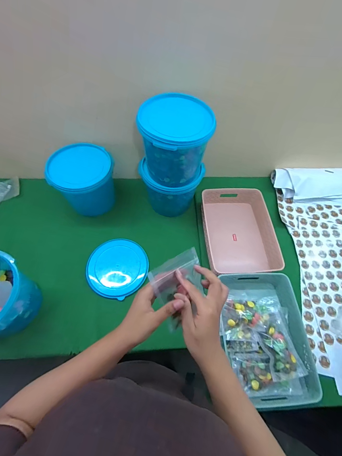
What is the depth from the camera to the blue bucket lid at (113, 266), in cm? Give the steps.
Edges: (85, 270), (148, 270)
Real size parallel to the image plane ≈ 21.5 cm
Apparent size = 148 − 85 = 63 px
Focal length ≈ 220 px
Depth = focal length × real size / apparent size = 220 × 21.5 / 63 = 75.1 cm
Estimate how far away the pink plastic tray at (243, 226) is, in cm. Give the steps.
Edges: (243, 188), (243, 273)
Real size parallel to the image plane ≈ 30.3 cm
Apparent size = 273 − 188 = 85 px
Depth = focal length × real size / apparent size = 220 × 30.3 / 85 = 78.4 cm
